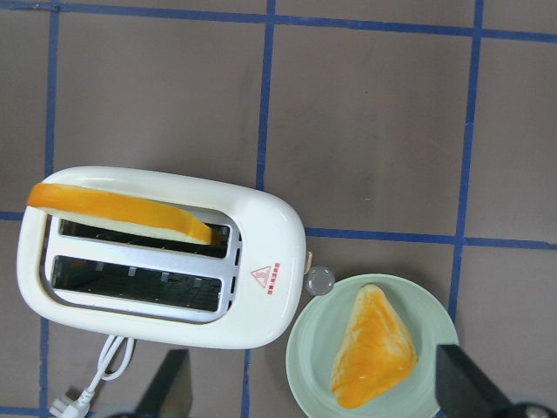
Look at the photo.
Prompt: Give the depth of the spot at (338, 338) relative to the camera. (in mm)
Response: Its depth is about 480 mm.

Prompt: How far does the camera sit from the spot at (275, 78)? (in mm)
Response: Close to 459 mm.

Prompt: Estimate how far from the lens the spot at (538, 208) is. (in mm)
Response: Close to 472 mm.

